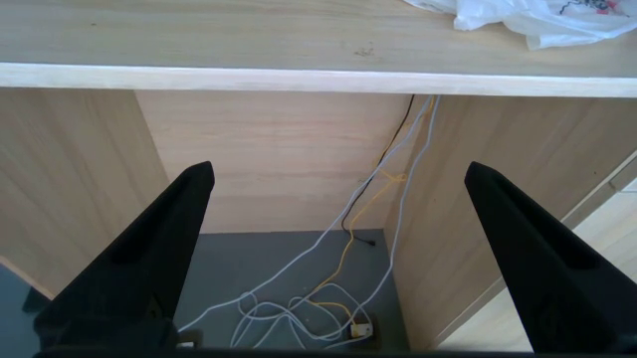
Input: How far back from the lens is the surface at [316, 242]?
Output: 120 cm.
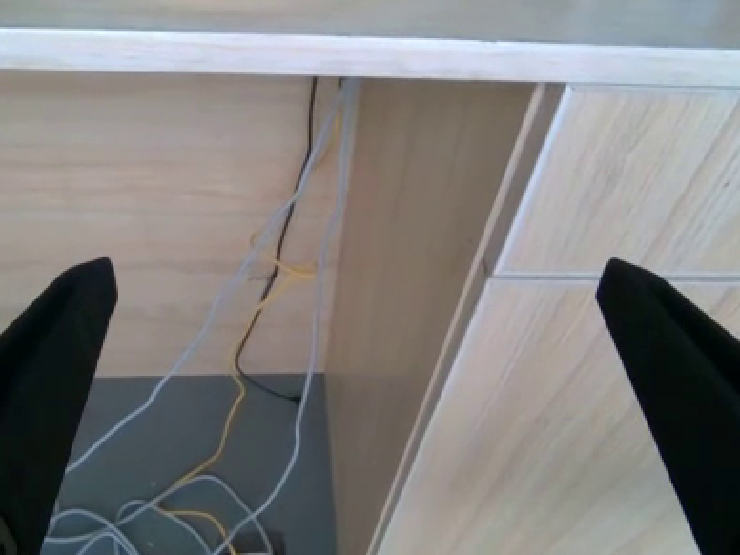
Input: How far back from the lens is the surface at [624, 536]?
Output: 74 cm.
